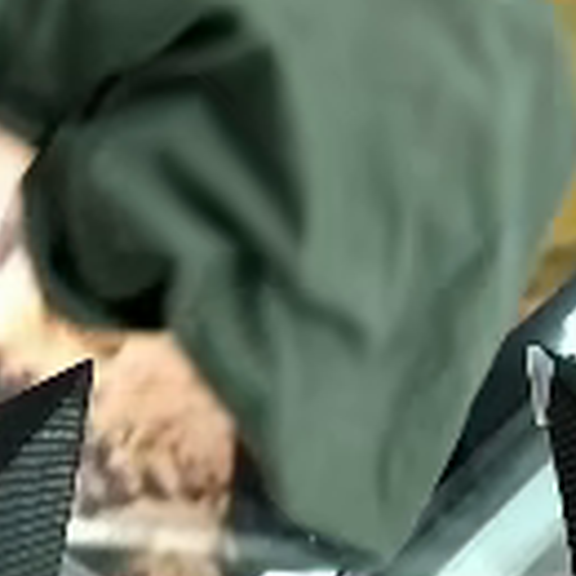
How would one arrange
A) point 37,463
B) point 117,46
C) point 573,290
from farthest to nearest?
point 573,290 → point 117,46 → point 37,463

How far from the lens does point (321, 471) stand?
473 mm

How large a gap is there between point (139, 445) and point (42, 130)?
13.5cm

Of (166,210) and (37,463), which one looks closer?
(37,463)

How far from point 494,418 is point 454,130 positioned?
0.583ft

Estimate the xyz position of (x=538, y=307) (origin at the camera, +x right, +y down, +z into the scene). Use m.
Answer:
(0.141, 0.011, 0.599)

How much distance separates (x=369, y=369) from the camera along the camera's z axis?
0.473 m

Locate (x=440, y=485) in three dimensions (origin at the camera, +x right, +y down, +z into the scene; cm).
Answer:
(8.0, 10.3, 56.2)

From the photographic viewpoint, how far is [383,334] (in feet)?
1.544

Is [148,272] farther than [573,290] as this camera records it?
No

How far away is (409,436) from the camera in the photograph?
503 mm

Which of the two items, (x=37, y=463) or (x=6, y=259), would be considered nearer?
(x=37, y=463)

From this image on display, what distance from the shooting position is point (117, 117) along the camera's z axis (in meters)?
0.385

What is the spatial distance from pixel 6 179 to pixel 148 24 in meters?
0.082

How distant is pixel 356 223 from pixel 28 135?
0.137 meters

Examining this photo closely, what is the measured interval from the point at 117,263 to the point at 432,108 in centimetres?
16.2

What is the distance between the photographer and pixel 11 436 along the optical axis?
5.34 inches

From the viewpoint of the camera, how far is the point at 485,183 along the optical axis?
0.499 metres

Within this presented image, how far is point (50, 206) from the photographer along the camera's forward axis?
408 millimetres

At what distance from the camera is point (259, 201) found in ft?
1.333

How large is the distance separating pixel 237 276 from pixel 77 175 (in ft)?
0.251

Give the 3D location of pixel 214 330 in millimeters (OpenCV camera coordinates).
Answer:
(-29, 17, 429)

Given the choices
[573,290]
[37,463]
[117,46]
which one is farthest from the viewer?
[573,290]
